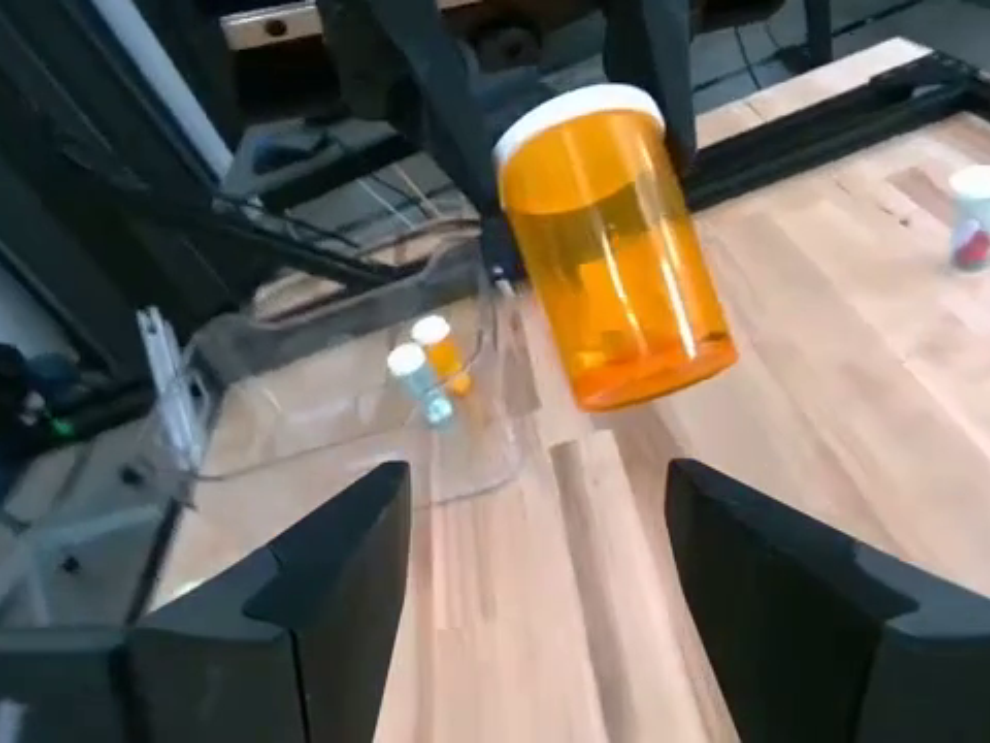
> If the orange medicine bottle at (590, 197) and the small bottle at (432, 333) swapped places, would the orange medicine bottle at (590, 197) look smaller to the camera afterward?
yes
> To push the small bottle at (432, 333) toward the orange medicine bottle at (590, 197), should I put my hand on the right or left side of the small bottle at (432, 333), as seen from the camera?
left
> If a laser pointer's dot moved from the small bottle at (432, 333) to the orange medicine bottle at (590, 197) on a screen displaying this picture, would it travel left or right?
right
> Ranking the objects by how close they appear to the image's bottom edge, closest first, does the small bottle at (432, 333) rank above the white cap at (605, 95)?
yes
> When handing tools across in bottom-to-top image order, which of the small bottle at (432, 333) or the white cap at (605, 95) passes over first?
the small bottle
